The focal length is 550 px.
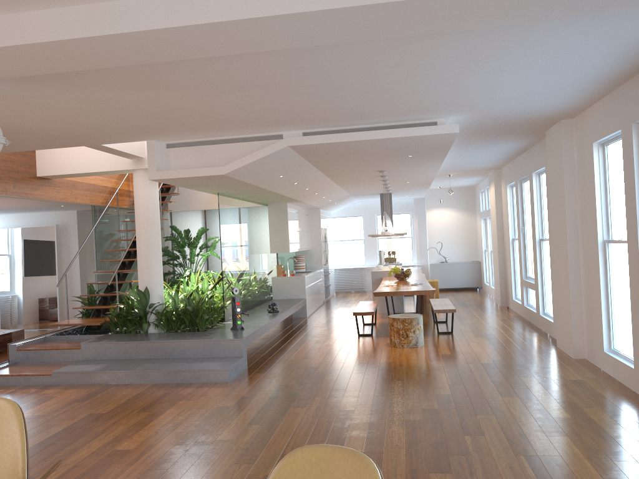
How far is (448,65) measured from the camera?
4.01 meters

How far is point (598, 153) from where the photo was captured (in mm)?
5625

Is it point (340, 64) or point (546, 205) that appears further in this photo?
point (546, 205)

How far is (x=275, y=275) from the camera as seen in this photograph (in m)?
11.3

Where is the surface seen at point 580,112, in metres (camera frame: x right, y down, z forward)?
(2.79, -1.35, 5.90)

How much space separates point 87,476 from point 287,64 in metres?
3.08

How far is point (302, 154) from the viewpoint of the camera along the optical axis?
21.7ft

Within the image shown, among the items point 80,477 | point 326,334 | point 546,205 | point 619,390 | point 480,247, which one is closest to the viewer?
point 80,477

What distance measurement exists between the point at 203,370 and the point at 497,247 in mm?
7031

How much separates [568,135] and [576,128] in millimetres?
137

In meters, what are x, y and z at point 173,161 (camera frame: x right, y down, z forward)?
(-1.66, -0.88, 6.30)

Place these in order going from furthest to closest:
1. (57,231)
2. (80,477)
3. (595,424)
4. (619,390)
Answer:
(57,231)
(619,390)
(595,424)
(80,477)

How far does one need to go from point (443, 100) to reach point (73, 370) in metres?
4.97

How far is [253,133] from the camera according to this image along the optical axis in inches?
241

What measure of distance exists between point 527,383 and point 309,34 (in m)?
4.00

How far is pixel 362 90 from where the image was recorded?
458 centimetres

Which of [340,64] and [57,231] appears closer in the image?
[340,64]

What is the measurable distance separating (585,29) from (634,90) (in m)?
1.52

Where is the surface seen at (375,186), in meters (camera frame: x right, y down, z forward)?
(1.15, -1.07, 11.27)

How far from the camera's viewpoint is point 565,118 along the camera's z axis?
6199mm

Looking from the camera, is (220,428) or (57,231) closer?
(220,428)

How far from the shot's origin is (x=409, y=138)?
5.92m

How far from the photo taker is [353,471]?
1.91 meters
